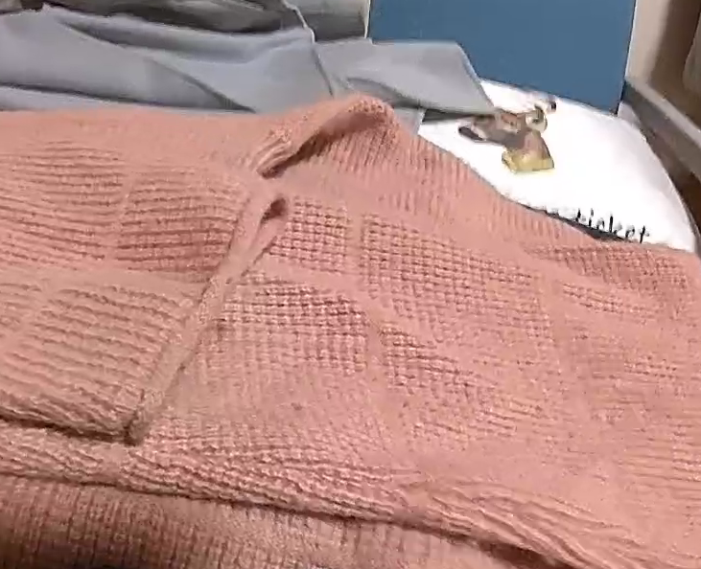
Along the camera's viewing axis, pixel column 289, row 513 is 12 centimetres out.
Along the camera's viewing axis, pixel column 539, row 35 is 74 centimetres out.
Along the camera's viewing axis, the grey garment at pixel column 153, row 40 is 59 centimetres out.
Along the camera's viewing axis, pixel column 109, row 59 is 54 centimetres out.
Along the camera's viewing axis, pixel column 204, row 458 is 11 centimetres out.
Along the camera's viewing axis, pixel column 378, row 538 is 12 centimetres out.
